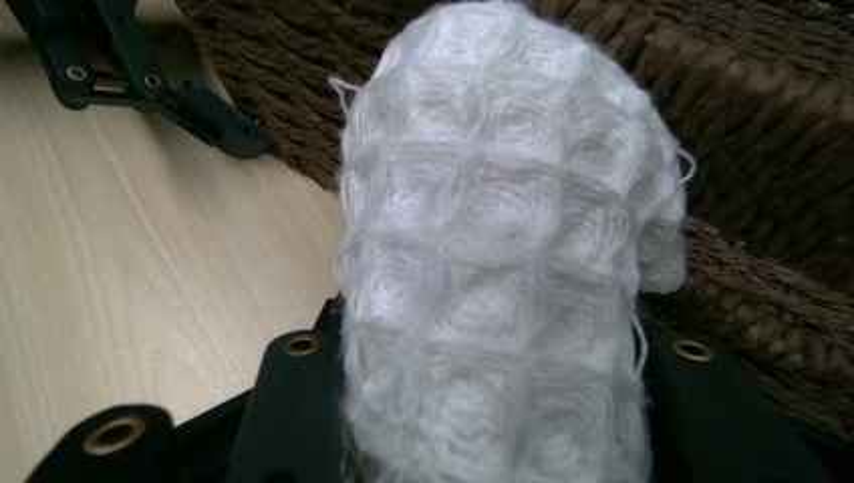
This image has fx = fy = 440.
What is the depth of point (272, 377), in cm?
6.6
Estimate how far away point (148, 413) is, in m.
0.063
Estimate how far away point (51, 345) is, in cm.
16.1
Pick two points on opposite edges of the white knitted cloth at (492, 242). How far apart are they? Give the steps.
True size ~ 6.2 cm
Endpoints: (343, 242), (681, 242)
Size in the image = 681 - 343 = 338 px
